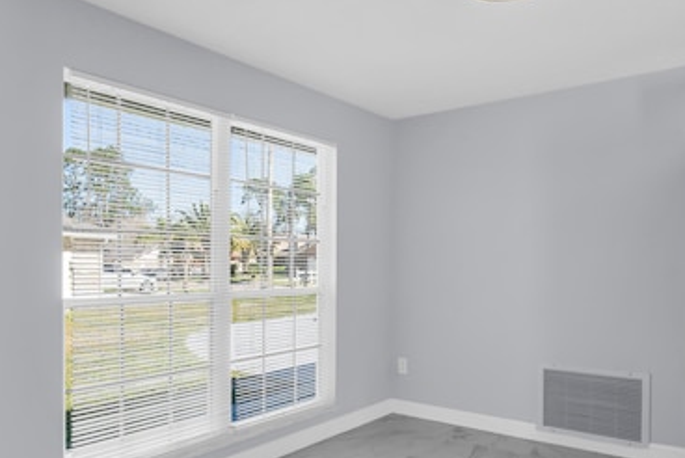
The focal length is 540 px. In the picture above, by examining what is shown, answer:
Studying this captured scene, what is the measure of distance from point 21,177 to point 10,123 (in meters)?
0.23

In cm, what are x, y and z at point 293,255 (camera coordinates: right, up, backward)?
(-35, -20, -380)

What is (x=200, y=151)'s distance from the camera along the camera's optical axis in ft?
10.4

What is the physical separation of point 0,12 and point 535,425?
12.8 ft

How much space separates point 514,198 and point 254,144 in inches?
75.8

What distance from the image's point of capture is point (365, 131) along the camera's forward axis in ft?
14.4

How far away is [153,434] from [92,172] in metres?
1.39

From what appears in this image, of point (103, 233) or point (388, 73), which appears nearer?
point (103, 233)

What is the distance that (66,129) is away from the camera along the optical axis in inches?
101

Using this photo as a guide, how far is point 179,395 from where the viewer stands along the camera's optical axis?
9.61 ft

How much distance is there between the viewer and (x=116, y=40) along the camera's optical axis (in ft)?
8.98

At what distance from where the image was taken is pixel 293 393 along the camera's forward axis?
12.2ft

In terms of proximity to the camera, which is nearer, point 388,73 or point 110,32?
point 110,32

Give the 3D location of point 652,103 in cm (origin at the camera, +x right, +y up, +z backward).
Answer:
(196, 78, -349)

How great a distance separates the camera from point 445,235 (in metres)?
4.33

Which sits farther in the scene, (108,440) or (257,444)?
(257,444)

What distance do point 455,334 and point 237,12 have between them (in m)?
2.78

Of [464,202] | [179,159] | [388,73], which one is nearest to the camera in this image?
[179,159]

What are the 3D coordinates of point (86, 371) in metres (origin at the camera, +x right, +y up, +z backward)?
(-1.23, -0.69, -2.55)

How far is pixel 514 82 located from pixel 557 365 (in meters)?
1.98

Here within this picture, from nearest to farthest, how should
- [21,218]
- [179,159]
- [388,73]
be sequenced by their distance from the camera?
1. [21,218]
2. [179,159]
3. [388,73]

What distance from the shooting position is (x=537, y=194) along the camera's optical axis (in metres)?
3.91

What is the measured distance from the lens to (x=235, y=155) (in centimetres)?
341
